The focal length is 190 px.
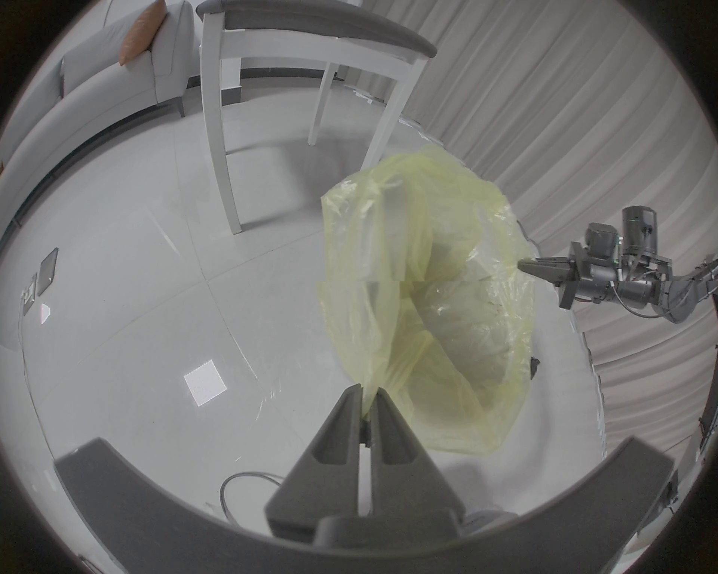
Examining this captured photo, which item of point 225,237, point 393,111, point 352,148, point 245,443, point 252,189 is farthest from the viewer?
point 352,148

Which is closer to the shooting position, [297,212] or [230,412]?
[230,412]

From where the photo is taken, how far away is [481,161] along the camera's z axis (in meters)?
0.98

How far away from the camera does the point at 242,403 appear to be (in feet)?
0.92

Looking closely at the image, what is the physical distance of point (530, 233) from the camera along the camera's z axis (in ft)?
3.07

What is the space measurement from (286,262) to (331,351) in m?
0.22

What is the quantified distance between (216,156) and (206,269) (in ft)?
0.77

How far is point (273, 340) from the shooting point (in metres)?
0.35

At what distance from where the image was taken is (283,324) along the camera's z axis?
0.36 metres

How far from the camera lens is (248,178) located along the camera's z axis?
486 mm

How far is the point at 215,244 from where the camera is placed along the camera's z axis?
0.38m

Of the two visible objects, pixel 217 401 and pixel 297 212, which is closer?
pixel 217 401

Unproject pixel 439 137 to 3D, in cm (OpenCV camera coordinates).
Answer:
(57.3, -107.9, 112.8)

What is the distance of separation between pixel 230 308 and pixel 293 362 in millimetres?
164

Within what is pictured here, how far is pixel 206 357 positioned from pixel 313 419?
0.23 m

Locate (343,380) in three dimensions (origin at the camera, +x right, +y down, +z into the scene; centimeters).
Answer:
(-3.4, 18.8, 35.9)

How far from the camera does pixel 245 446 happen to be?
0.25 metres

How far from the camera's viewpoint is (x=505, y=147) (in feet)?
2.77

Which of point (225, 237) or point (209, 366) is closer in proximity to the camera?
point (209, 366)

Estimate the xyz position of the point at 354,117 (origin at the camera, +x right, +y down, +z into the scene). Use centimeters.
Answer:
(-3.5, -101.0, 92.4)

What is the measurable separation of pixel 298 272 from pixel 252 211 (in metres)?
0.22

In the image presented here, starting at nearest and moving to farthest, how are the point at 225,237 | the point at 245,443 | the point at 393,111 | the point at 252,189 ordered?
the point at 245,443 → the point at 393,111 → the point at 225,237 → the point at 252,189

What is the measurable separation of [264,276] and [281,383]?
0.728ft
